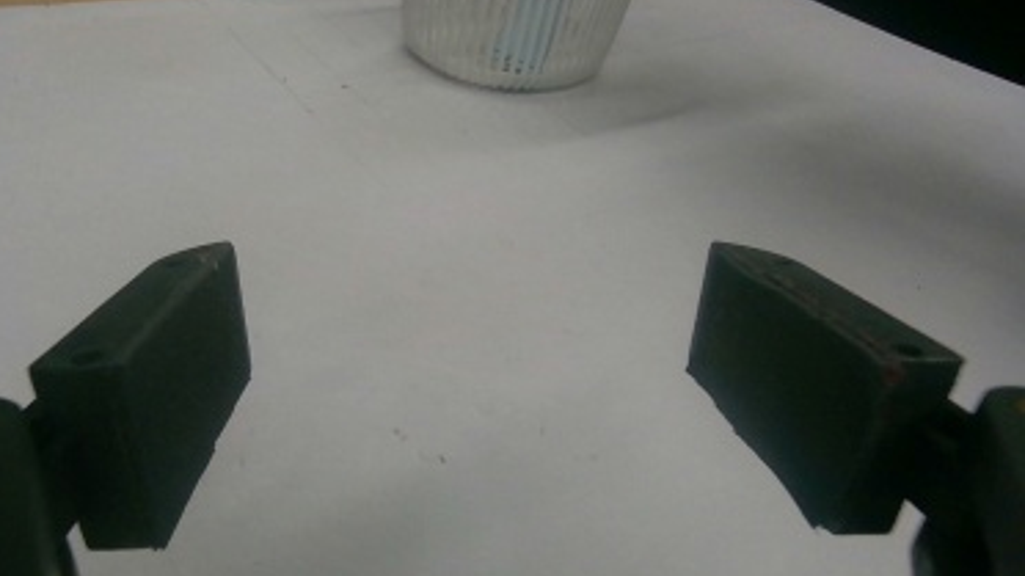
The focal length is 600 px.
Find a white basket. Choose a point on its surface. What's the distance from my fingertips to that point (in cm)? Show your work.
Where the fingertips would meet: pixel (467, 291), depth ≈ 10.8 cm
White basket: pixel (516, 37), depth ≈ 30.3 cm
Forward = object depth - fingertip depth = 30.3 - 10.8 = 19.5 cm
Right of the fingertips ≈ 3.4 cm
Down from the fingertips ≈ -13.8 cm
Straight-line distance = √(forward² + right² + down²) = √(19.5² + 3.4² + (-13.8)²) = 24.1 cm
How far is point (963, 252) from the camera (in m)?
0.288
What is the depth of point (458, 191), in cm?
25.8
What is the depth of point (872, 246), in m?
0.279
